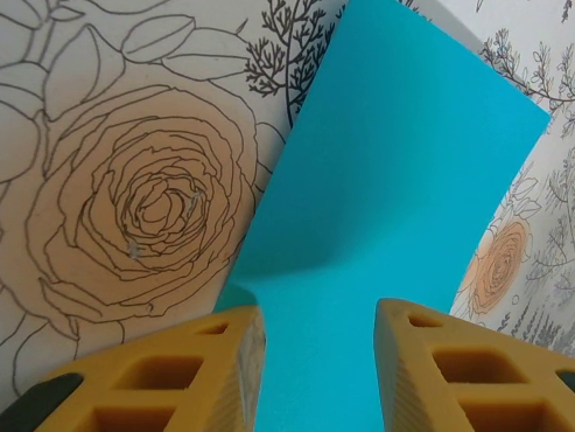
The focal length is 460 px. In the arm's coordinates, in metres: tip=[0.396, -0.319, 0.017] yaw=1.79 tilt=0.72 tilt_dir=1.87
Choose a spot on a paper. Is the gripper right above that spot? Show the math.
Paper: at (393, 164)
Going straight down, the gripper lands at: (294, 306)
Gap right in the picture ~ 0.028 m
Gap up in the picture ~ 0.025 m
Picture right, in the arm's axes = (cos(yaw), sin(yaw)) = (cos(1.79), sin(1.79)) = (-0.217, 0.976)
Picture up, in the arm's axes = (-sin(yaw), cos(yaw)) = (-0.976, -0.217)
Move = gap right * picture right + gap up * picture up = 0.028 * (-0.217, 0.976) + 0.025 * (-0.976, -0.217) = (-0.030, 0.022) m
Target = tip + move = (0.396, -0.319) + (-0.030, 0.022) = (0.366, -0.297) m
Length of the move = sqrt((-0.030)**2 + 0.022**2) = 0.037 m
Lined up (within 0.02 m)? 0.037 >= 0.02, so no
